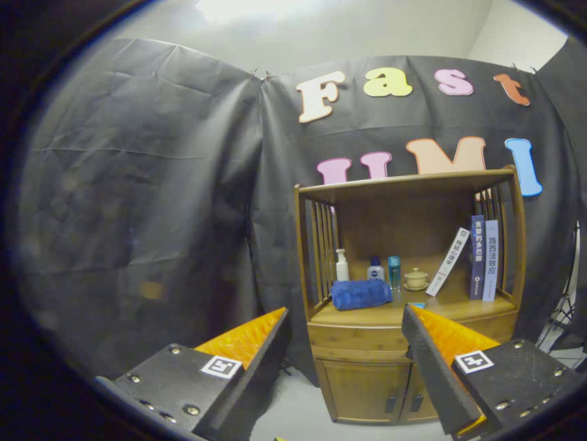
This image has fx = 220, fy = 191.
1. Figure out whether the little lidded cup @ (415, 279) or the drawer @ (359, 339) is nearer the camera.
the drawer
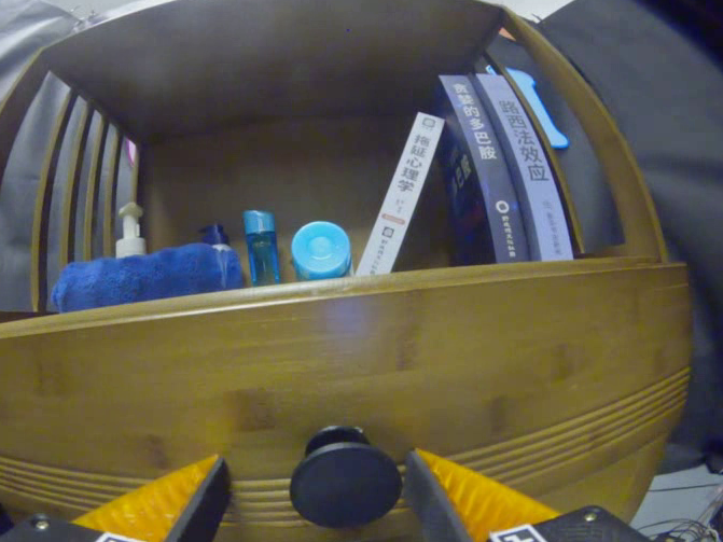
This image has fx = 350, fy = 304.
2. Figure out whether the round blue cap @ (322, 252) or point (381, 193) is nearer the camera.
the round blue cap @ (322, 252)
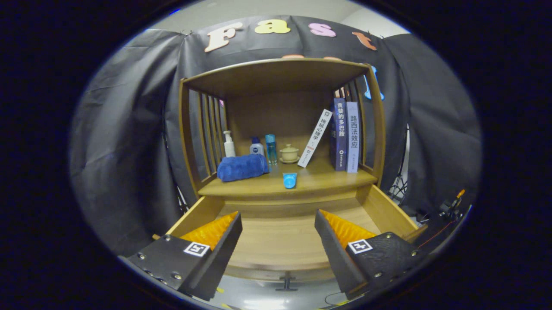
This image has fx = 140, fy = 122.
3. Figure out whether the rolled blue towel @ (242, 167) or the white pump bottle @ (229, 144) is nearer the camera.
the rolled blue towel
